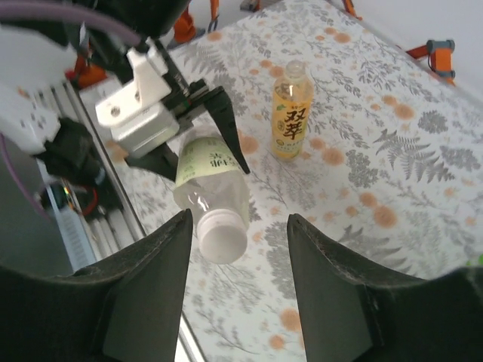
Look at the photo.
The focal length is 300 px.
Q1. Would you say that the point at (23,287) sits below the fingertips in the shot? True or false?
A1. True.

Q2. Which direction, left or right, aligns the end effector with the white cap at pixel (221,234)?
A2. Left.

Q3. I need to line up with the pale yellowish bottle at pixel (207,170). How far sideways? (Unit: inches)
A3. Left by 0.9in.

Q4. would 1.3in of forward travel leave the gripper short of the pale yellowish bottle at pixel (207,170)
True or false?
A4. True.

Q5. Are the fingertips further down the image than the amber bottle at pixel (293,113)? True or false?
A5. True.

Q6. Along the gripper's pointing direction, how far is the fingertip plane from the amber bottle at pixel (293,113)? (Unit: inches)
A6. 11.5in.

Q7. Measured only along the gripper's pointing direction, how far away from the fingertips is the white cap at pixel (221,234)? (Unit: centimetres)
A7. 0.8cm.

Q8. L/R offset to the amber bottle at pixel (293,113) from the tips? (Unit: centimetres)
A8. Right by 7.7cm.

